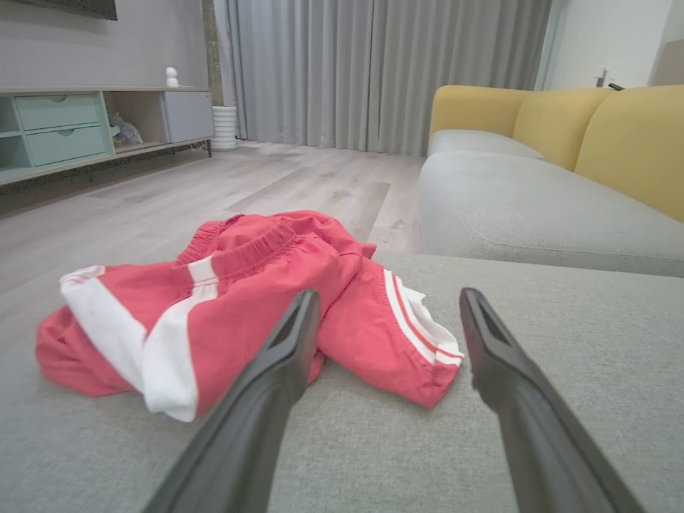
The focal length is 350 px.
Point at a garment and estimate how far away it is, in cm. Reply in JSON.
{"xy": [245, 306], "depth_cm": 19.4}
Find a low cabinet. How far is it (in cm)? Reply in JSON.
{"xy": [60, 136], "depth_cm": 152.9}
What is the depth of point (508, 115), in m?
2.579
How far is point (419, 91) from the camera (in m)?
3.355
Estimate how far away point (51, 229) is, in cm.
132.5
